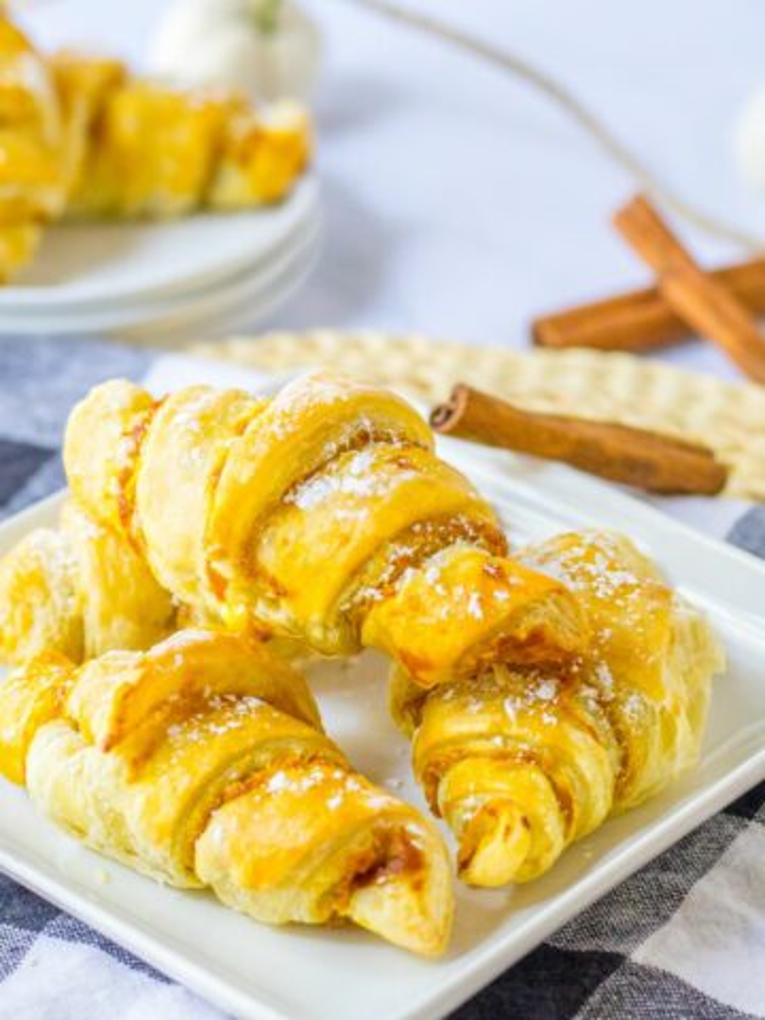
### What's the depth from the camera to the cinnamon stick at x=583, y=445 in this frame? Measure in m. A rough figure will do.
0.65 metres

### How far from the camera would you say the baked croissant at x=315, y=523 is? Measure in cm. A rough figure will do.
53 centimetres

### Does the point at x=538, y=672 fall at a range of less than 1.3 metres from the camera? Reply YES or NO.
YES

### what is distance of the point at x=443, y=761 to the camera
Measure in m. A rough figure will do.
0.53 metres

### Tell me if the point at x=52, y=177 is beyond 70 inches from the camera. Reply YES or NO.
NO

